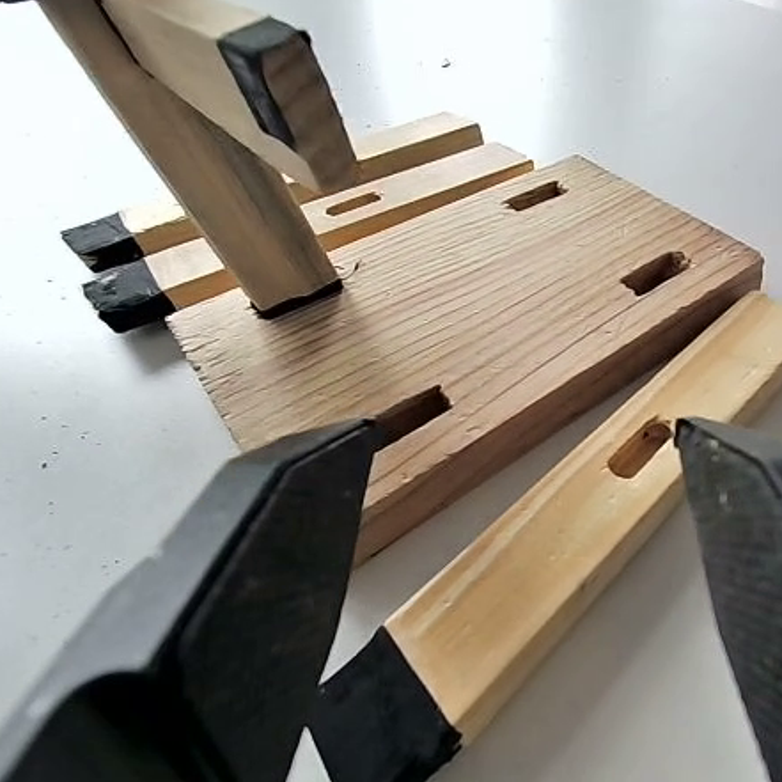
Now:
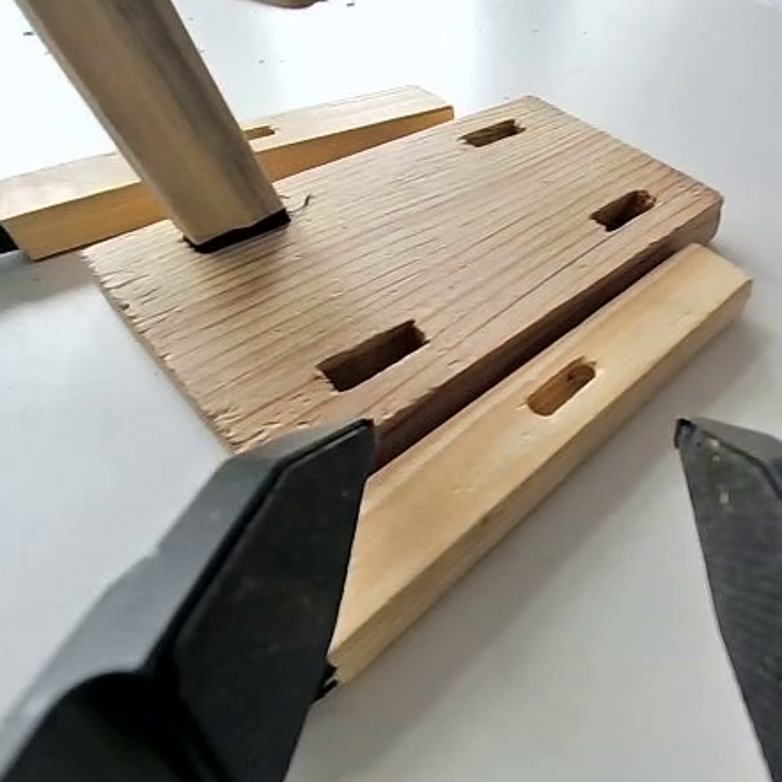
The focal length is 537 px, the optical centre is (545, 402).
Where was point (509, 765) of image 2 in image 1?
out of view
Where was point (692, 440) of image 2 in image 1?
on the gripper
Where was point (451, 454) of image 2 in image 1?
[545, 520]
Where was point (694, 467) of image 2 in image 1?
on the gripper
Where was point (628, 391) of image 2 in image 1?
hidden
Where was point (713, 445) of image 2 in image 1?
on the gripper
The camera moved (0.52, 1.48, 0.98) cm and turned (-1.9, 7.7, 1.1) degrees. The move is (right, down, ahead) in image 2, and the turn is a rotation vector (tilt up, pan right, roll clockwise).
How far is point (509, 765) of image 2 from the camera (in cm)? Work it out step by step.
In image 1: out of view, so can't triangulate
Depth ≈ 12.2 cm
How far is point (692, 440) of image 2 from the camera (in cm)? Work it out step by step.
In image 1: it moves with the camera, so can't triangulate
Depth ≈ 9.6 cm
